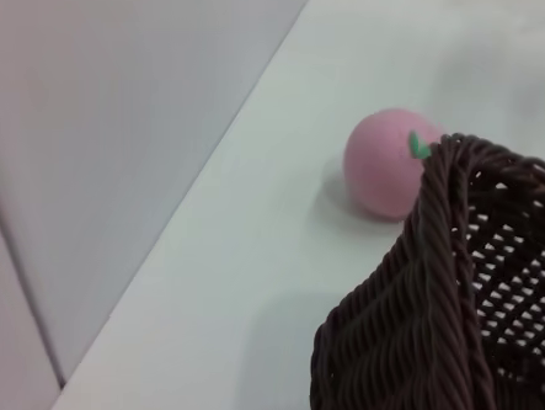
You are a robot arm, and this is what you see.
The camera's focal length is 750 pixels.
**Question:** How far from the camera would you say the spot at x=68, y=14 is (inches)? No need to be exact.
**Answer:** 12 in

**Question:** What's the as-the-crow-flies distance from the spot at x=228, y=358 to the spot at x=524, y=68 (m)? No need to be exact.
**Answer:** 0.33 m

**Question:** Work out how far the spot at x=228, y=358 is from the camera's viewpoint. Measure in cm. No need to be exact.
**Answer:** 39 cm

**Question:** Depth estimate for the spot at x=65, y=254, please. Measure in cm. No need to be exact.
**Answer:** 35 cm

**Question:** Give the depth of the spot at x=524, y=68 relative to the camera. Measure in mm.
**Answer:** 565 mm

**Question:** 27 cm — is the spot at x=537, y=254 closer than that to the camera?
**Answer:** no

